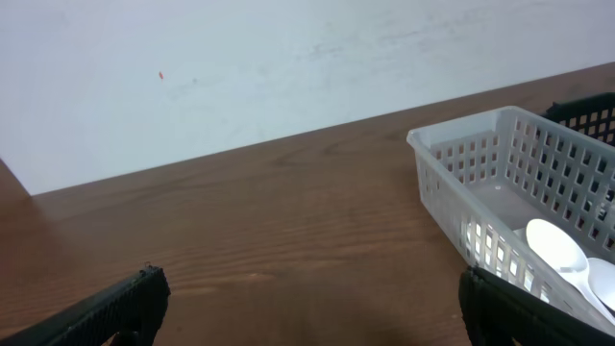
Prompt: Distance of the spot at (563, 110) relative to the spot at (548, 54)?
A. 543 millimetres B. 1219 millimetres C. 813 millimetres D. 362 millimetres
Response: D.

Prompt: Based on this photo, what's the distance between the white basket located at (500, 183) and the wooden table located at (269, 221)?
A. 287 millimetres B. 176 millimetres
Response: A.

Prompt: How far off is the spot at (502, 169) from the spot at (282, 284)?
A. 285 millimetres B. 580 millimetres C. 827 millimetres D. 406 millimetres
Response: A.

Prompt: How much extra depth does the wooden table located at (269, 221) have over the spot at (423, 237)?
A. 188 millimetres B. 76 millimetres C. 119 millimetres
Response: B.

Prompt: Can you tell if the white basket located at (500, 183) is closer to the camera than the spot at (548, 54)?
A. No B. Yes
Response: B.

